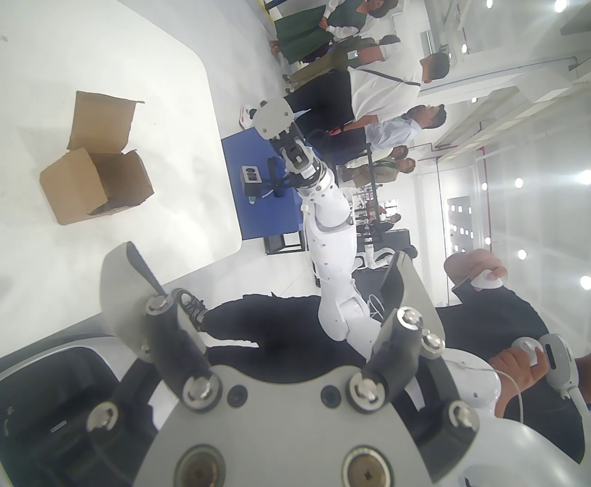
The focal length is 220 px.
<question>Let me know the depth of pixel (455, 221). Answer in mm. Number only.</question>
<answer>5739</answer>
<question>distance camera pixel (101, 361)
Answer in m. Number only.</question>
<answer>0.603</answer>
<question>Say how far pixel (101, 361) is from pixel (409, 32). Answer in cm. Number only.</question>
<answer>698.4</answer>
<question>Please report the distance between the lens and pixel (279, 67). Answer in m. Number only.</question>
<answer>3.123</answer>
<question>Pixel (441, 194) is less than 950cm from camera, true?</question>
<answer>yep</answer>
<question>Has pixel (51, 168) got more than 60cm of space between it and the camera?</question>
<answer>nope</answer>
